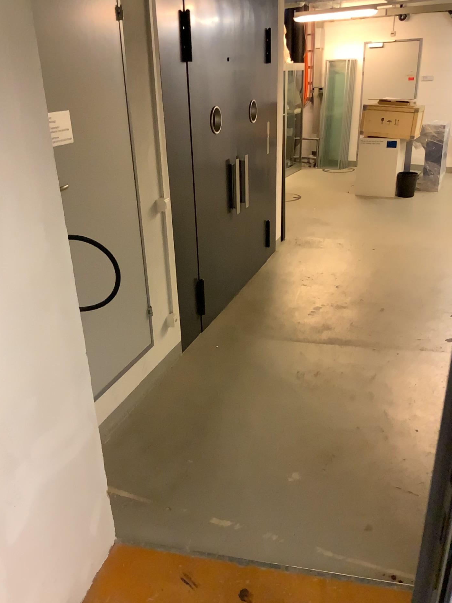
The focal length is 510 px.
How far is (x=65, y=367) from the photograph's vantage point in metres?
1.60

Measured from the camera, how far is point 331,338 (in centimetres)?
388

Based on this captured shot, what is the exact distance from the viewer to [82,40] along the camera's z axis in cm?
224

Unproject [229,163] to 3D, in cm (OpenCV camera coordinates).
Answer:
(3, -115, 427)

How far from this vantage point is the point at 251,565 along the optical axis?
6.46 feet

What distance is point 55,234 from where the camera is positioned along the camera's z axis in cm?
152

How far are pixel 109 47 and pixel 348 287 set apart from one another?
10.0ft

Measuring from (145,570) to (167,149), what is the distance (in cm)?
225

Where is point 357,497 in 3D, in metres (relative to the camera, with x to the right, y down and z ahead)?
(0.62, 0.92, 2.42)

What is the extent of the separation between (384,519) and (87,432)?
1.39 metres

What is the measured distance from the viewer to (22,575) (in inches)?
57.4

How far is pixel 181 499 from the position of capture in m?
2.43

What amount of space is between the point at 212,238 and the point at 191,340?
82cm

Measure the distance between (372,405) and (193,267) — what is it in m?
1.56

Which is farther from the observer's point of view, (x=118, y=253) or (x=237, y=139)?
(x=237, y=139)

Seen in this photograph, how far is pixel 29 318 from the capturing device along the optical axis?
4.54ft

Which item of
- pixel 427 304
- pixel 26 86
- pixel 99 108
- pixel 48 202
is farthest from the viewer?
pixel 427 304

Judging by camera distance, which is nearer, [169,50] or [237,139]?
[169,50]

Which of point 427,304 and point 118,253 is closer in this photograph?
point 118,253

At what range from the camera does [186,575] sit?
1.88 m

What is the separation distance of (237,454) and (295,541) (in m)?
0.62

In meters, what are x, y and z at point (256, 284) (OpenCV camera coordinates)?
(0.29, -0.16, 4.87)

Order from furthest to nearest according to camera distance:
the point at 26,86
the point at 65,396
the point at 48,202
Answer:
the point at 65,396, the point at 48,202, the point at 26,86
